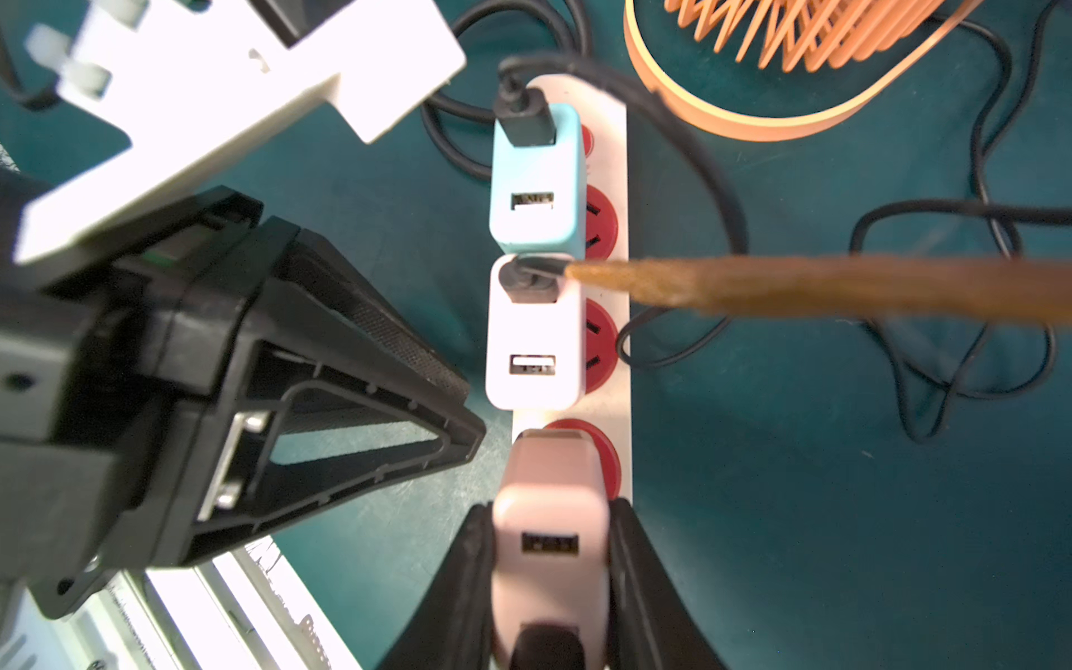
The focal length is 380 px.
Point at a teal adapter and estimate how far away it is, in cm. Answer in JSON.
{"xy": [537, 217], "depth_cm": 11.4}
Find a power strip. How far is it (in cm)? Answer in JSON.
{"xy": [604, 408], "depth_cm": 15.9}
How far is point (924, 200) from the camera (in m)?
0.178
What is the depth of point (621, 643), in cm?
8.0
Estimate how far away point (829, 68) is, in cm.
19.4
